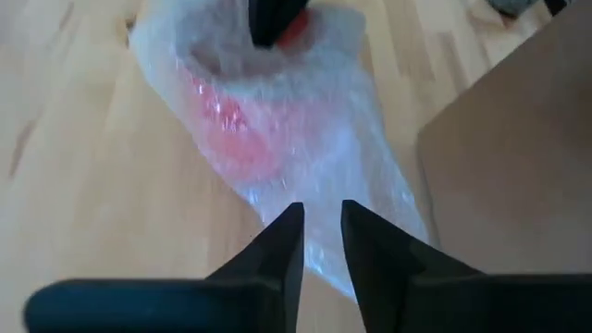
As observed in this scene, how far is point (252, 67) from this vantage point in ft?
0.552

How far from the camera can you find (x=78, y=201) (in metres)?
0.202

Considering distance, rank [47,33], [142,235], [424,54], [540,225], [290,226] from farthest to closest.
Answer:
1. [424,54]
2. [47,33]
3. [142,235]
4. [540,225]
5. [290,226]

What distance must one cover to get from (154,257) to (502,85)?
0.253 metres

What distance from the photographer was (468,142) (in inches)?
8.59

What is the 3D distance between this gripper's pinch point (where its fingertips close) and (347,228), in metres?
0.015

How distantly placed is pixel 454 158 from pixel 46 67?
33.0 cm

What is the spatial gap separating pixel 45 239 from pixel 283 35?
0.641ft

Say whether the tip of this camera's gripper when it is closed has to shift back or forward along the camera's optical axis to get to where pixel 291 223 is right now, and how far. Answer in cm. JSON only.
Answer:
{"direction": "back", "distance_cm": 2.5}

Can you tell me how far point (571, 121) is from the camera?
0.482 ft

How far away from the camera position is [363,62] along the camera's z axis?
318mm

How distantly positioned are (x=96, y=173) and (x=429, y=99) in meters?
0.315

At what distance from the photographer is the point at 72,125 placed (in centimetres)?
22.1

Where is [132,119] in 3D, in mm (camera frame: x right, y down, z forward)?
(-127, -37, 234)

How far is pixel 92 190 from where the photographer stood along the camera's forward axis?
0.677ft

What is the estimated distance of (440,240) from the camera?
0.811 ft

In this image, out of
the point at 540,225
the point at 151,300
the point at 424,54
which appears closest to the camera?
the point at 151,300

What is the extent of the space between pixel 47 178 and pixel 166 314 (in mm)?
229

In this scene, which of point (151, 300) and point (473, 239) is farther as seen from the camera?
point (473, 239)

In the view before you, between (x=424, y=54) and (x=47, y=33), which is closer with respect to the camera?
(x=47, y=33)

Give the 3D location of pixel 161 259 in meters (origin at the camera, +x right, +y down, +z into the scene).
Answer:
(-0.089, 0.061, 0.199)

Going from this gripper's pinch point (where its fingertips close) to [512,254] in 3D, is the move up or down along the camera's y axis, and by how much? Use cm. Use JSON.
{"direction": "down", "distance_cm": 3.3}

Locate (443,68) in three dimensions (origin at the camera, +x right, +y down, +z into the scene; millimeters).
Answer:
(173, -114, 345)

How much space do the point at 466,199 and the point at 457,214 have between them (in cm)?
1.6

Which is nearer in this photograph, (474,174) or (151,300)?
(151,300)

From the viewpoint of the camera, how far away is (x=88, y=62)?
24.5cm

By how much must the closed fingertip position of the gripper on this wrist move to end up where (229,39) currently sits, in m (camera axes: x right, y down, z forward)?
(-0.047, -0.091, 0.061)
